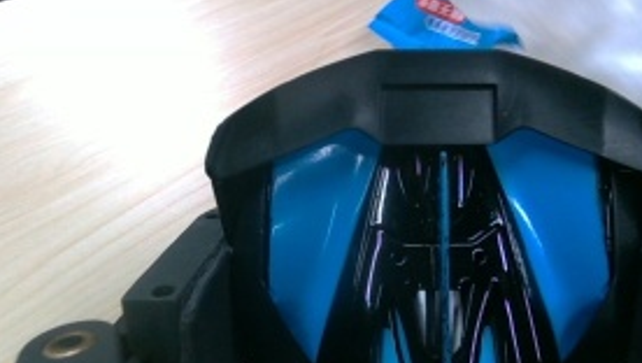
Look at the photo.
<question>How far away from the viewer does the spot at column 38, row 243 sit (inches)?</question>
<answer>9.8 in.</answer>
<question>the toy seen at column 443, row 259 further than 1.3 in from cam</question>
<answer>Yes.</answer>
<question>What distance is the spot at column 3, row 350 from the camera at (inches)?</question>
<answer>8.4 in.</answer>
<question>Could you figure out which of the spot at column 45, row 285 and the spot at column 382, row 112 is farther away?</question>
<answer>The spot at column 45, row 285.</answer>
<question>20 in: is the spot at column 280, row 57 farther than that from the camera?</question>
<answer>No.</answer>
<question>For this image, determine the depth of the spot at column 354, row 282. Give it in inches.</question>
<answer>2.9 in.</answer>
